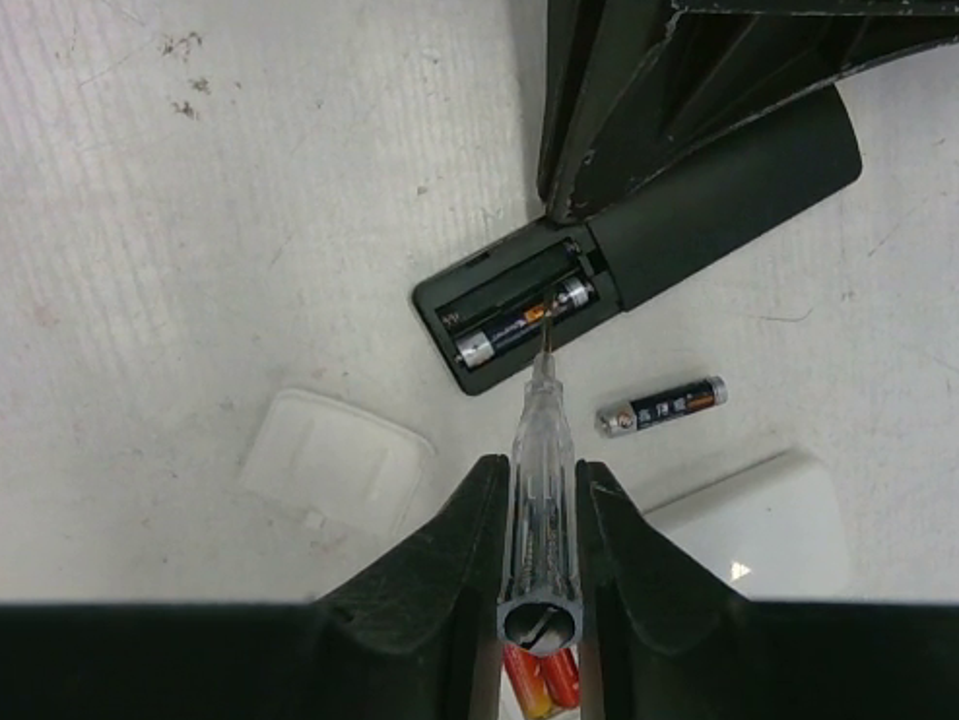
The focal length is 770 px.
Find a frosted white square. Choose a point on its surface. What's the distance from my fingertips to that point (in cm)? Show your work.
Where the fingertips would meet: at (540, 478), depth ≈ 14.9 cm
Frosted white square: at (340, 462), depth ≈ 22.9 cm
Ahead = object depth − fingertip depth = 22.9 − 14.9 = 8.0 cm
Right of the fingertips ≈ -6.1 cm
Down from the fingertips ≈ 0.6 cm
Straight-line distance = √(ahead² + right² + down²) = √(8.0² + (-6.1)² + 0.6²) = 10.1 cm
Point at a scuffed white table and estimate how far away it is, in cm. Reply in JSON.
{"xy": [171, 210], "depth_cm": 20.7}
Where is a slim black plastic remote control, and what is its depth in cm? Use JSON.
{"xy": [715, 191], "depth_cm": 23.6}
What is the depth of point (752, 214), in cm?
24.1
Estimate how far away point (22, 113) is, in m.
0.19
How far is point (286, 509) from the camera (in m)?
0.23
